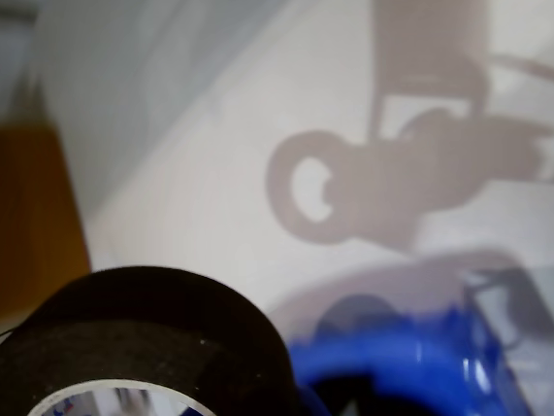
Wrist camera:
From the surface at column 302, row 52, how far is the surface at column 335, row 99? (Unit: inches)
1.3 inches

Out of the surface at column 335, row 99 and the surface at column 532, row 309, which is closer in?
the surface at column 532, row 309

what is distance of the surface at column 302, row 52 to the camera
(Unit: inches)
7.4 inches

